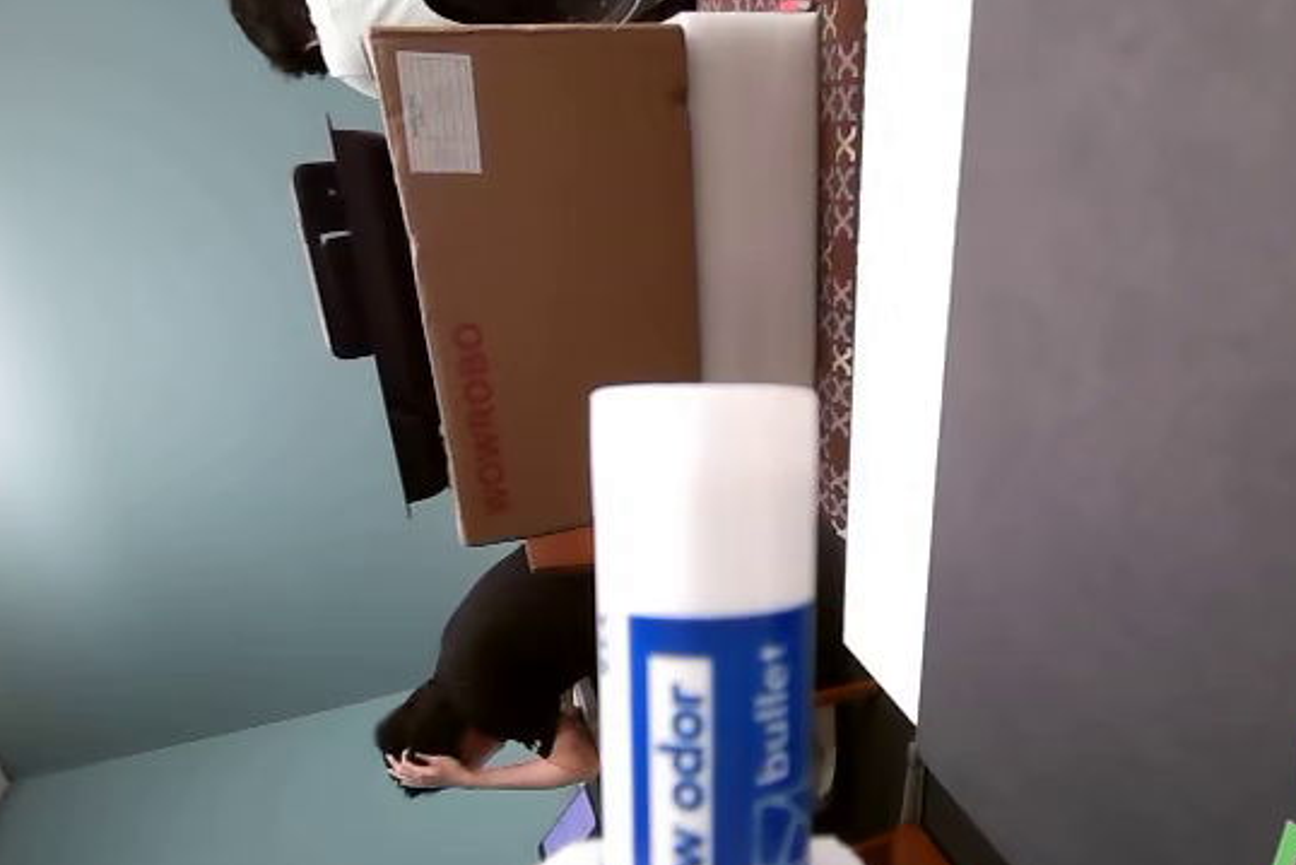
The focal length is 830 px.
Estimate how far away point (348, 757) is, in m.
3.05
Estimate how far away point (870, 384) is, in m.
0.40
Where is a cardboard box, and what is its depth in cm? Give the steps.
Pixel: (545, 261)
Endpoints: (527, 28), (582, 524)
Apparent span = sqrt((582 - 527)^2 + (524 - 28)^2) = 499 px
True span: about 37.1 cm
Depth = focal length * true span / apparent span = 830 * 37.1 / 499 = 61.7 cm
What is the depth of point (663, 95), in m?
0.60
